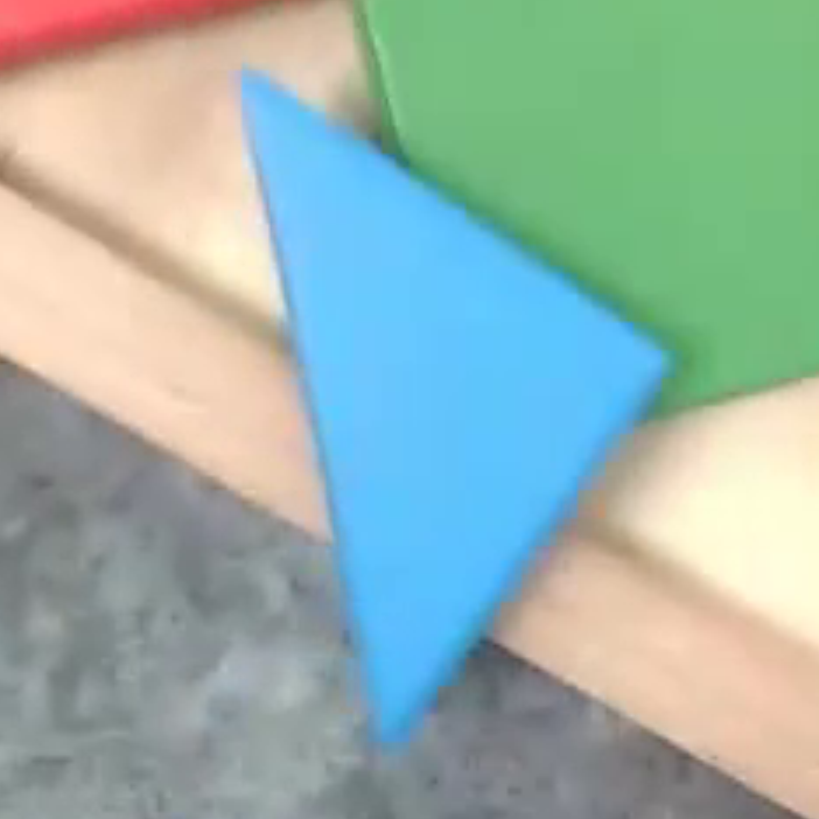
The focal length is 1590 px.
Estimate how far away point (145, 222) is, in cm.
12.1
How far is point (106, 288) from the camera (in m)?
0.117
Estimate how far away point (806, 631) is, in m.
0.128
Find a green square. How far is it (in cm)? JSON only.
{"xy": [645, 82], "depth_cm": 11.4}
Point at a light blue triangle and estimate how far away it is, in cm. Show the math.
Pixel: (474, 386)
Edges: (309, 411), (652, 341)
Size in the image = √((652 − 309)² + (411 − 341)²) = 350 px
Physical size ≈ 2.5 cm
Distance = focal length × physical size / size in the image = 1590 × 2.5 / 350 = 11.4 cm
